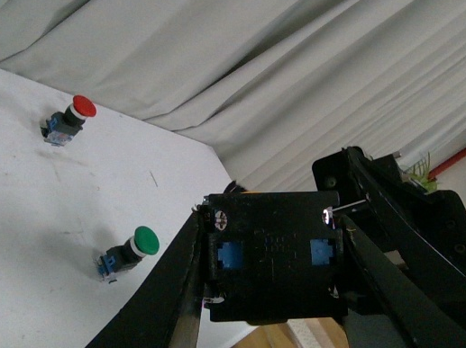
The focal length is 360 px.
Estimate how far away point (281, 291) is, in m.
0.083
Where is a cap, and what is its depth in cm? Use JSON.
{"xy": [145, 237], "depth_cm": 43.6}
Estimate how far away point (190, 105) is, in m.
0.804
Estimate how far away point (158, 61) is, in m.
0.652
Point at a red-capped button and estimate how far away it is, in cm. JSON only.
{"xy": [83, 104], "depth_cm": 50.3}
